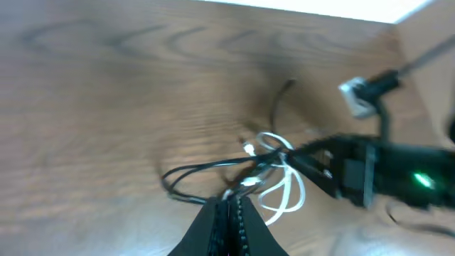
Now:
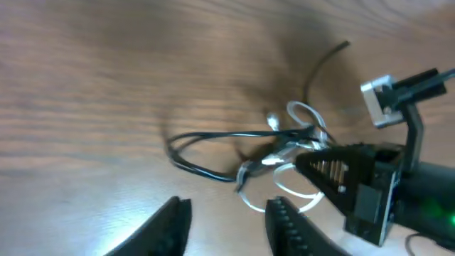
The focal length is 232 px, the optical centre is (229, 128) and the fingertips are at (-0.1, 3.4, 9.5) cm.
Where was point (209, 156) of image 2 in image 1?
[199, 185]
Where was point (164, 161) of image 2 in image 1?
[162, 195]
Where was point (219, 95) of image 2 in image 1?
[201, 133]
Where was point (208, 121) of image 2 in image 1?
[195, 156]
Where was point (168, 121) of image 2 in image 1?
[160, 161]
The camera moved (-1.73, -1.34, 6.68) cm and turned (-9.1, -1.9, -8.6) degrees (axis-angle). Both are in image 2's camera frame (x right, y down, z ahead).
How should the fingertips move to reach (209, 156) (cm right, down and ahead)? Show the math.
In image 1: (199, 185)
Lens distortion: small
With the camera's turn undone = (199, 185) rotated by (9.1, 1.9, 8.6) degrees = (202, 143)
Parallax in y = 143 - 156 = -13 px
Pixels from centre = 143 - 128 = 15 px
Depth = (focal length * move down - pixels from centre * move ahead) / parallax = (232 * (-1.34) - 15 * 6.68) / (-13) = (-310.88 - 100.2) / (-13) = -411.08 / (-13) = 31.6 cm
Right of the camera = (x - centre x) * depth / focal length = (209 - 229) * 31.6 / 232 = -2.7 cm
Down from the camera = (y - centre y) * depth / focal length = (156 - 128) * 31.6 / 232 = 3.8 cm
From the fingertips = (right, down, depth) - fingertips = (-2.7, 3.8, 31.6) - (-0.1, 3.4, 9.5) = (-2.6, 0.4, 22.1) cm
Would the fingertips close on that exact spot? no
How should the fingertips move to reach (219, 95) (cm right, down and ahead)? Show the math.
In image 1: (201, 133)
Lens distortion: small
With the camera's turn undone = (201, 133) rotated by (9.1, 1.9, 8.6) degrees = (211, 92)
Parallax in x = 211 - 219 = -8 px, too small to triangulate
Depth ~ 32.8 cm
Right of the camera = (x - centre x) * depth / focal length = (219 - 229) * 32.8 / 232 = -1.4 cm
Down from the camera = (y - centre y) * depth / focal length = (95 - 128) * 32.8 / 232 = -4.7 cm
From the fingertips = (right, down, depth) - fingertips = (-1.4, -4.7, 32.8) - (-0.1, 3.4, 9.5) = (-1.3, -8.1, 23.3) cm
Would the fingertips close on that exact spot? no
